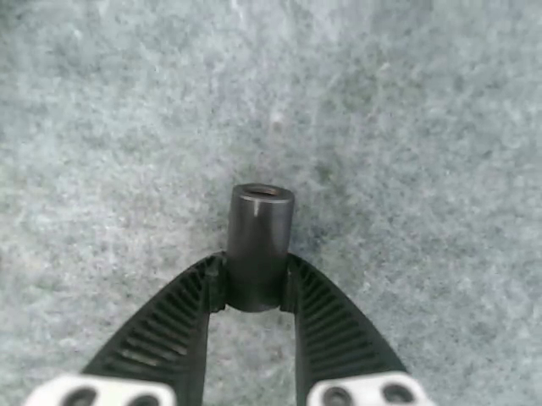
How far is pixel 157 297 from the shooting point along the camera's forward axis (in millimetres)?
100

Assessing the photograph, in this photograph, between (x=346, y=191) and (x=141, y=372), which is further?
(x=346, y=191)

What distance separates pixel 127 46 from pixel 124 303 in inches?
3.25

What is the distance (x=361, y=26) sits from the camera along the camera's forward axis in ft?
0.381

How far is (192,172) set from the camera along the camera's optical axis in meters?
0.123

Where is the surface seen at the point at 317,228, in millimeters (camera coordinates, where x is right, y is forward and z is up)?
(17, 127, -10)

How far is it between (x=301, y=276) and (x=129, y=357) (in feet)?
0.170

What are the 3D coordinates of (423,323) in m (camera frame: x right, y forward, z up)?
(0.054, 0.133, -0.043)

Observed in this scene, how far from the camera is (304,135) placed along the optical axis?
12.2 cm

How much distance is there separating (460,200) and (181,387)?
102mm

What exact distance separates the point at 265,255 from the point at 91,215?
5.9cm

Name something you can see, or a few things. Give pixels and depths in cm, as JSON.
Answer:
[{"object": "sleeve", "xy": [260, 229], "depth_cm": 10.7}]

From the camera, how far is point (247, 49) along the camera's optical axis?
4.59 inches

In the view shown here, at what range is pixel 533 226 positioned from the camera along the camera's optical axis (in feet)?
0.420

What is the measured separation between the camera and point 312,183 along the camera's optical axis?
0.124m

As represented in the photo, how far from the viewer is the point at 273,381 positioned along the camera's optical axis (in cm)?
13.5
